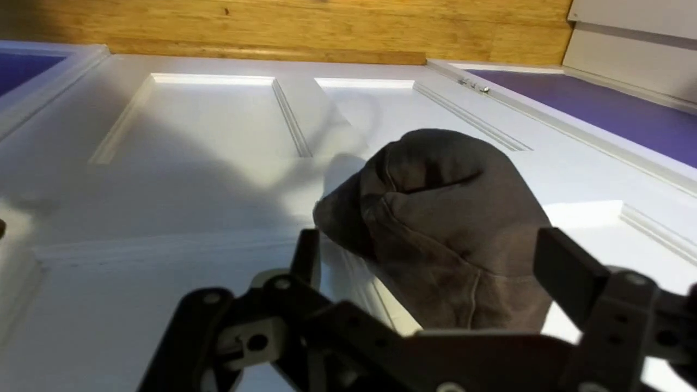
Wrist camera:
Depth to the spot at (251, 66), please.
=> 105.0 cm
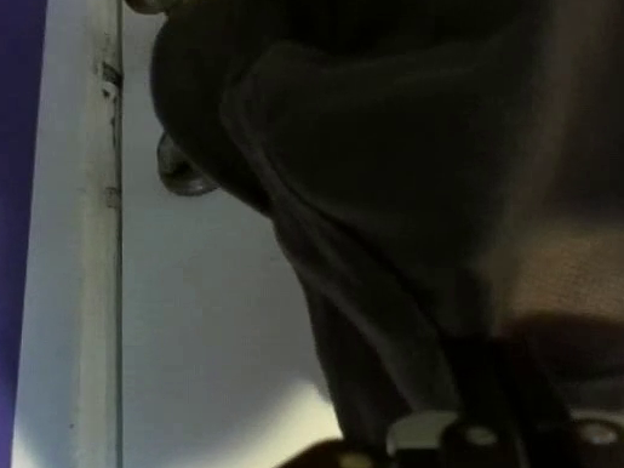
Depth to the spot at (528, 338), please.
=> 16.7 cm
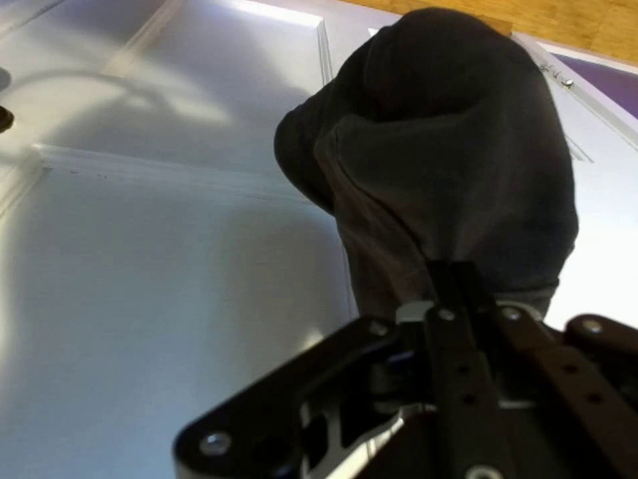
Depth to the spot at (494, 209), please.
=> 16.7 cm
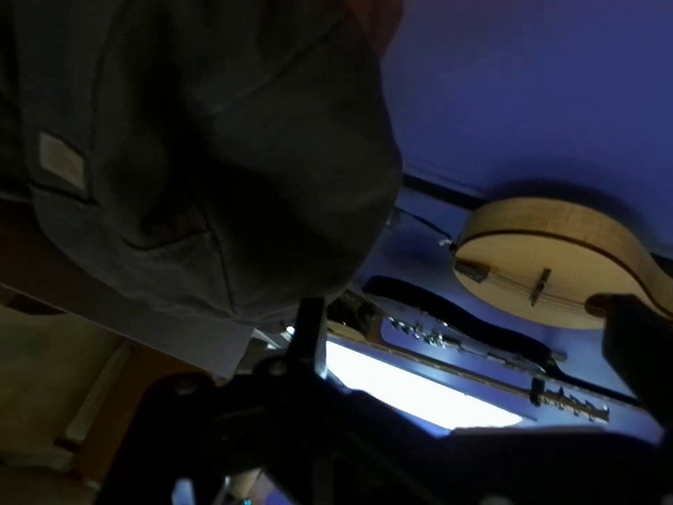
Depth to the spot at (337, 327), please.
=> 162.7 cm
